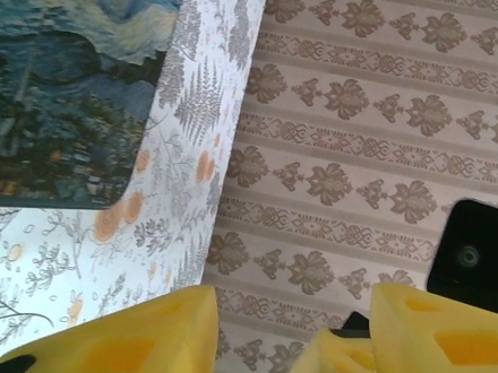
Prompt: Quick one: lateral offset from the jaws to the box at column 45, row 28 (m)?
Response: 0.06 m left.

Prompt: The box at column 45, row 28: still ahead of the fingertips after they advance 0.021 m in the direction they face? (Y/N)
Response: Y.

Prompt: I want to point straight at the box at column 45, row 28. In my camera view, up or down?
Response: Up.

